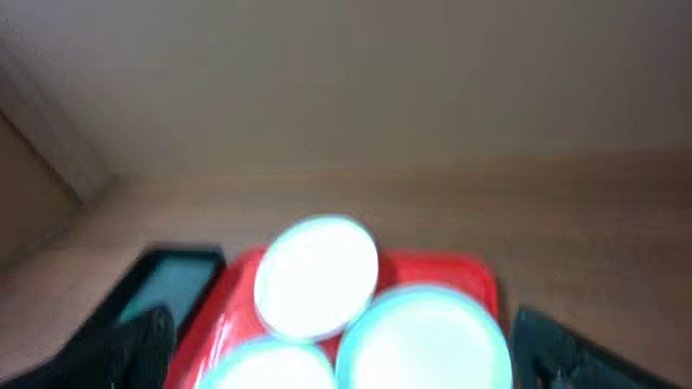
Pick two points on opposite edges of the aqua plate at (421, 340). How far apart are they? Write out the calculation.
Real span: about 17.9 cm
Edge pixels: (344, 337), (504, 337)
Apparent span = 504 - 344 = 160 px
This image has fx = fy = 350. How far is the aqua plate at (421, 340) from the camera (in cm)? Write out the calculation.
Depth = focal length * real span / apparent span = 350 * 17.9 / 160 = 39.2 cm
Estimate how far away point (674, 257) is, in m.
0.414
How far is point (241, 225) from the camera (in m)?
0.689
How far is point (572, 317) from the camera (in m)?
0.393
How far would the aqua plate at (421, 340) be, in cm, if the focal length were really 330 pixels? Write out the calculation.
Depth = focal length * real span / apparent span = 330 * 17.9 / 160 = 36.9 cm
